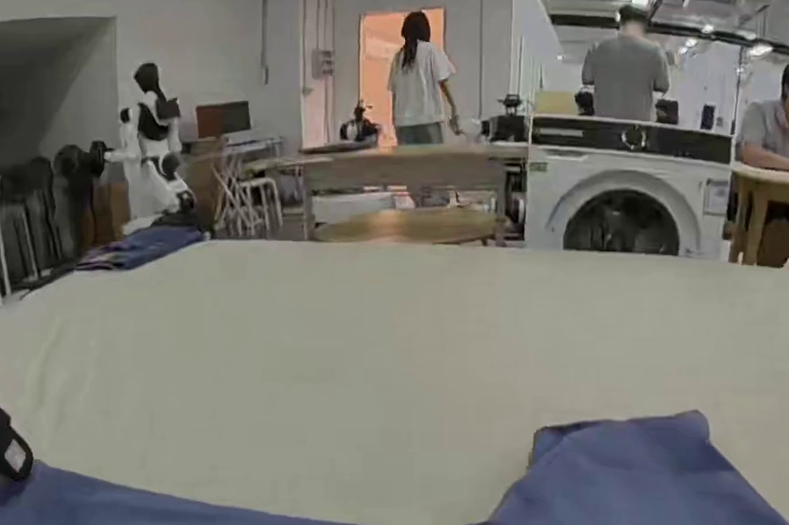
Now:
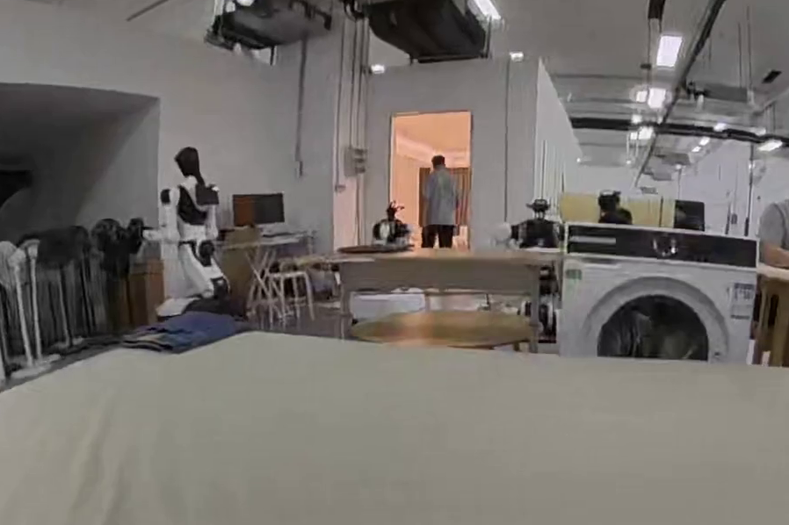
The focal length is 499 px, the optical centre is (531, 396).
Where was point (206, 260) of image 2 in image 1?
[170, 175]
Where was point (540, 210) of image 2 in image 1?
[512, 105]
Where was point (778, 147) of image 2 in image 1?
[767, 51]
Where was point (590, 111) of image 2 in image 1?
[572, 9]
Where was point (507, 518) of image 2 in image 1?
[440, 414]
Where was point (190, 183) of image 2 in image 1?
[150, 99]
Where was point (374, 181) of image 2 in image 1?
[343, 82]
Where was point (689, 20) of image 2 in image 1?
out of view
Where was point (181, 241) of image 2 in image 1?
[144, 159]
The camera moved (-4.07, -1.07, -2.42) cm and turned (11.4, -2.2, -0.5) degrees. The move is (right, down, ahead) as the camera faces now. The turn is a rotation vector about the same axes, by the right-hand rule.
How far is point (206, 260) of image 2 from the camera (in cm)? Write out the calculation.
Match in image 1: (170, 175)
Lens distortion: too large to triangulate
Estimated depth ≈ 325.4 cm
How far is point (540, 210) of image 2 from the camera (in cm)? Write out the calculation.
Match in image 1: (512, 105)
Lens distortion: too large to triangulate
Estimated depth ≈ 280.5 cm
